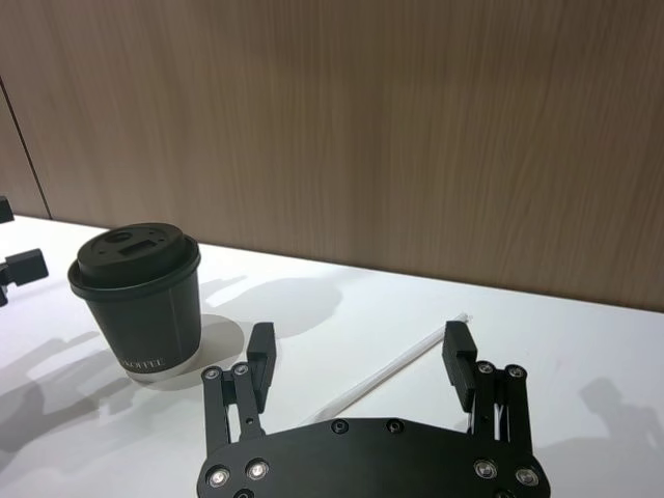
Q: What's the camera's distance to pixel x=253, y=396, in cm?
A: The camera is 14.2 centimeters from pixel x=253, y=396.
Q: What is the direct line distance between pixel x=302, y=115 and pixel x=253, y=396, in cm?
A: Best guess: 30.6 centimeters.
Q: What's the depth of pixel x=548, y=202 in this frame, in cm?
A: 35.4 centimeters or so.
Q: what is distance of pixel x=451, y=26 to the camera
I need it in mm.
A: Estimated at 309 millimeters.
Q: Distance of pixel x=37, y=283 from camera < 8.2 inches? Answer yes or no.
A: No
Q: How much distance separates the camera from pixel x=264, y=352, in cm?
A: I'd estimate 15.6 centimeters.
